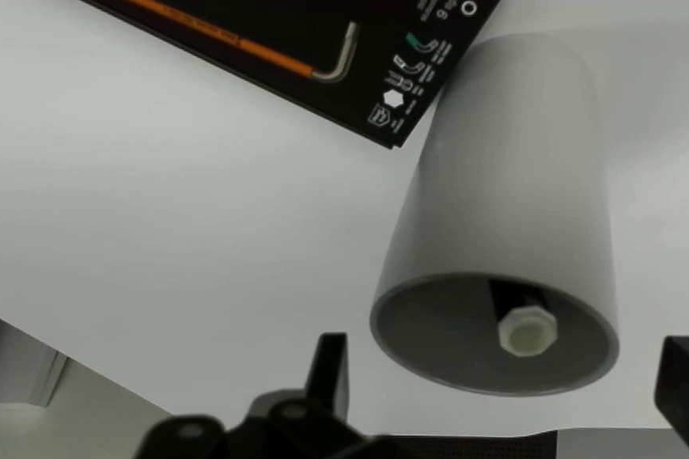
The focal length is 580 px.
Please report the distance between the lens and the black marker at <527, 326>. Use cm. No need to be exact. -> Around 16 centimetres.
how long is the black marker at <527, 326> actually, not in the image
Use cm. No need to be exact. -> Around 2 centimetres.
Compute the depth of the mug at <521, 174> in camera coordinates. Use cm. No need to be exact. -> Around 19 centimetres.
